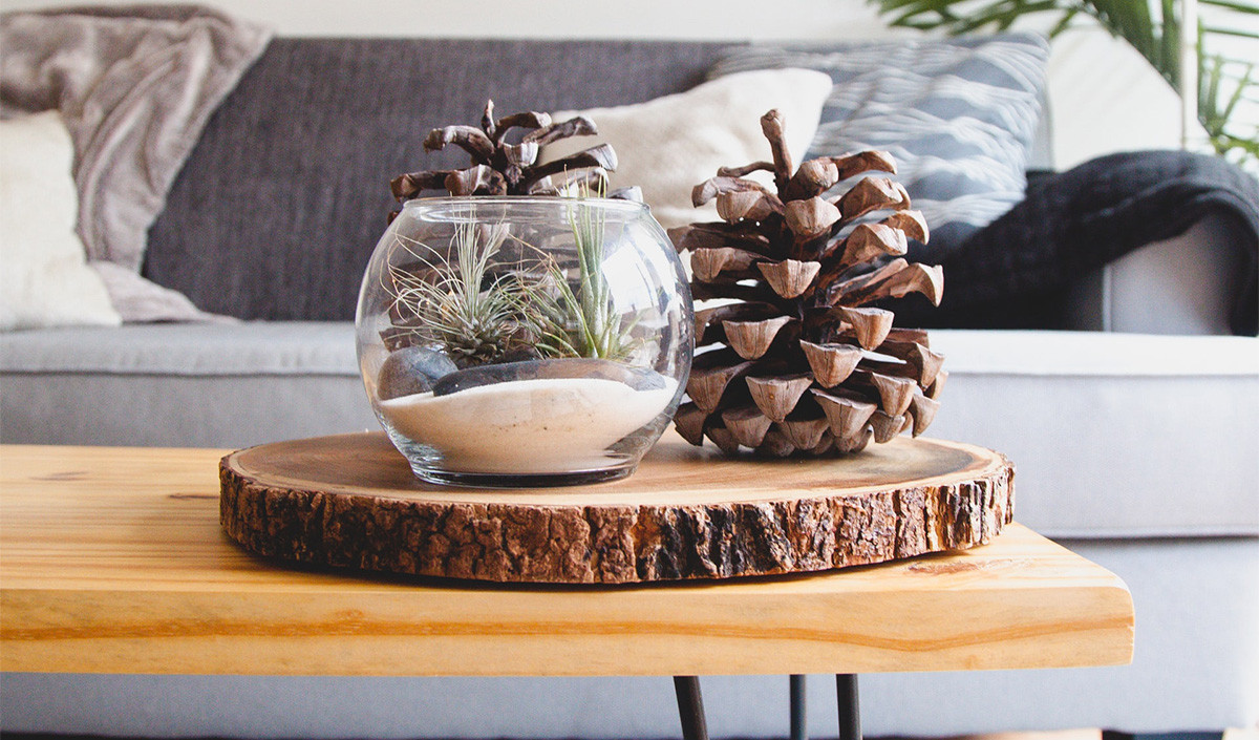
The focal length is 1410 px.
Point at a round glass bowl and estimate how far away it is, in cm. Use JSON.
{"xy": [525, 337], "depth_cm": 68.7}
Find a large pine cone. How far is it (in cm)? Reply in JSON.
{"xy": [806, 308], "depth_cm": 79.9}
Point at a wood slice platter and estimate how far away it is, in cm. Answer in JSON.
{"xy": [616, 513], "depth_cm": 65.0}
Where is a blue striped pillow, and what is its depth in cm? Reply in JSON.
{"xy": [930, 115], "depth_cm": 149.0}
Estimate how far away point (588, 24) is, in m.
2.007
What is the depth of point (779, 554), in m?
0.660
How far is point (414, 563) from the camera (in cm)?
65.5
